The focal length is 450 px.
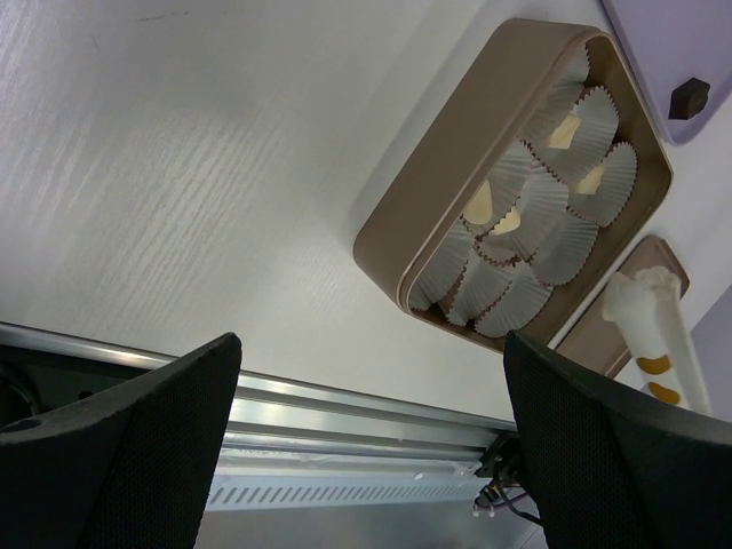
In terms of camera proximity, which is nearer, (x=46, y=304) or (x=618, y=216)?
(x=46, y=304)

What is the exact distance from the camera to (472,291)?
0.327 metres

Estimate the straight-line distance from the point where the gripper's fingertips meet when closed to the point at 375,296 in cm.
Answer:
17.5

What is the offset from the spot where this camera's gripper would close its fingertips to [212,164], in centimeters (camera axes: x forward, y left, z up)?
(7.0, 7.6, 7.4)

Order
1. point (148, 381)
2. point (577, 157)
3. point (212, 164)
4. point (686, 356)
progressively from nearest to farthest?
point (148, 381) < point (212, 164) < point (686, 356) < point (577, 157)

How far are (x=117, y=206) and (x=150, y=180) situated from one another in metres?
0.019

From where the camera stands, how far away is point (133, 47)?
18.0 cm

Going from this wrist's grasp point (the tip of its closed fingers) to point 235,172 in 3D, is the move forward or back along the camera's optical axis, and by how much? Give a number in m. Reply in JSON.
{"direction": "forward", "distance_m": 0.078}

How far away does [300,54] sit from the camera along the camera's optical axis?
214mm

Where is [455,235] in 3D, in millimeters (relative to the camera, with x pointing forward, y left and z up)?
(292, -54, 27)

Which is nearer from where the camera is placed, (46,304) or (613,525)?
(613,525)

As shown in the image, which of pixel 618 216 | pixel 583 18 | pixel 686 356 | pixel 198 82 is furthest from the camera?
pixel 618 216

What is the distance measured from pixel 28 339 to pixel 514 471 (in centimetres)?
55.6

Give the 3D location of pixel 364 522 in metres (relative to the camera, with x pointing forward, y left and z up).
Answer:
(0.485, 0.008, -0.266)

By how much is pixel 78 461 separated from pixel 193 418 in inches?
1.69

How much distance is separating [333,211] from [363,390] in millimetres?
169

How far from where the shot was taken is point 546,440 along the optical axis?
0.367 ft

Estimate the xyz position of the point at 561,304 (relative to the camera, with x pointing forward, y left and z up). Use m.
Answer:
(0.376, -0.158, -0.024)

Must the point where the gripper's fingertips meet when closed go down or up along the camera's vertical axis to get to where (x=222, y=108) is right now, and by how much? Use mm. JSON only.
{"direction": "up", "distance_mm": 97}

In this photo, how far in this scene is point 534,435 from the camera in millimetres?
119

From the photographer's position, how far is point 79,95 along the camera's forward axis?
0.588ft

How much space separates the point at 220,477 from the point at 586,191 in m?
0.357

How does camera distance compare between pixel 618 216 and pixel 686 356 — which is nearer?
pixel 686 356

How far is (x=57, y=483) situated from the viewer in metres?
0.063

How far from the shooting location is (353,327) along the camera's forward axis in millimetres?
328

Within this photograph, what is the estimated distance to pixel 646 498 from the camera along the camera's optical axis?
0.071 meters

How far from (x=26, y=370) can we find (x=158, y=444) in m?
0.173
